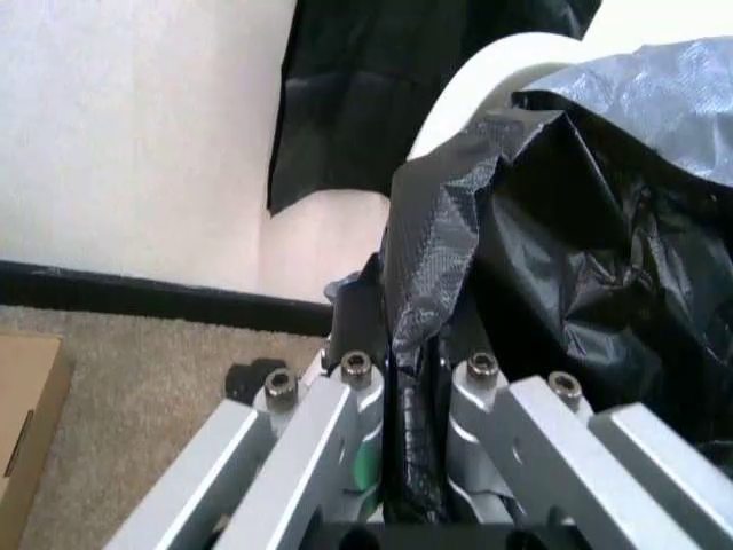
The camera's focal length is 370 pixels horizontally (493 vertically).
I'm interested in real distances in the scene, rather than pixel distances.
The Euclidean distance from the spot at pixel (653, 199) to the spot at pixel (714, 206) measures 19 millimetres.
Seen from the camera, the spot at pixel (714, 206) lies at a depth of 134 millimetres.
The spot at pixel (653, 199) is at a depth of 138 millimetres.
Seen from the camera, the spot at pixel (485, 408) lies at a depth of 81 millimetres.
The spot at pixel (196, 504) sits 62 millimetres from the camera.
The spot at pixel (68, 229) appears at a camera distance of 422 millimetres.
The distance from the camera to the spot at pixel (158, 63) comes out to 353 millimetres.
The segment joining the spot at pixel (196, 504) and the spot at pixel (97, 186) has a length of 445 millimetres.
